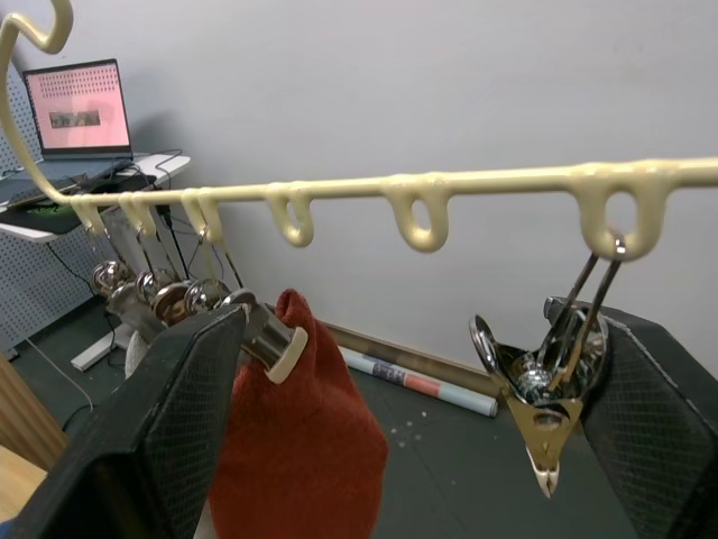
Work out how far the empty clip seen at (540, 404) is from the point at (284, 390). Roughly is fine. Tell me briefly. ~3 inches
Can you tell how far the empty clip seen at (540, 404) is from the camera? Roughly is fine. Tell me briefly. Maybe 3 inches.
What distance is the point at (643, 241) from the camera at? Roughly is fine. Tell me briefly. Around 3 inches.
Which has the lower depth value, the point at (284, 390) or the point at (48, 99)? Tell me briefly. The point at (284, 390) is closer to the camera.
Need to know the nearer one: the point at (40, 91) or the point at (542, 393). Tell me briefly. I'd say the point at (542, 393).
